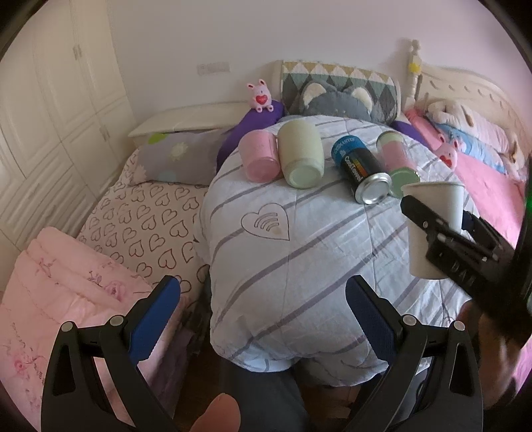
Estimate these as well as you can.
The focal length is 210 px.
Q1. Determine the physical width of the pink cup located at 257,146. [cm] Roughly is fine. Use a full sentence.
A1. A gripper closing on the pink cup located at 257,146 needs an opening of about 6cm.

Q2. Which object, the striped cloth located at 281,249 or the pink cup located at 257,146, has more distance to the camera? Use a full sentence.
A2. Between the striped cloth located at 281,249 and the pink cup located at 257,146, the more distant from the lens is the pink cup.

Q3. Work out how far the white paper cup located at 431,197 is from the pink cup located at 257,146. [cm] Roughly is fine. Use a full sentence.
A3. A straight line from the white paper cup located at 431,197 to the pink cup located at 257,146 would be 25cm long.

